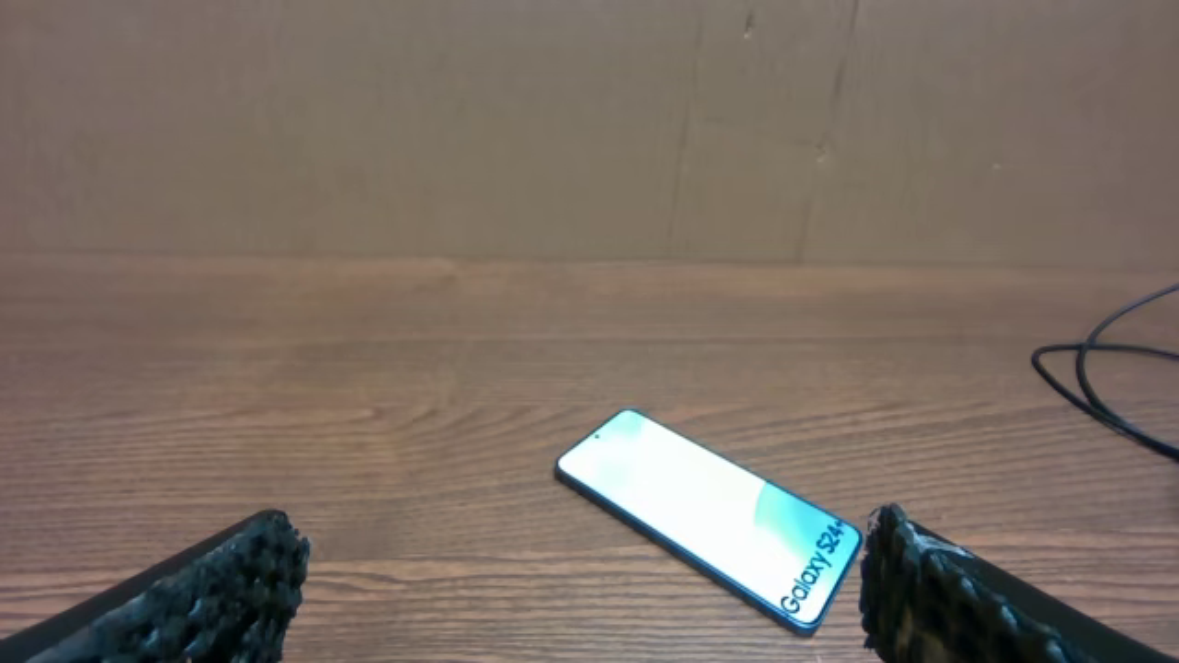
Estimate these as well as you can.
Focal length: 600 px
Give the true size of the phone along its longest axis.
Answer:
About 159 millimeters.
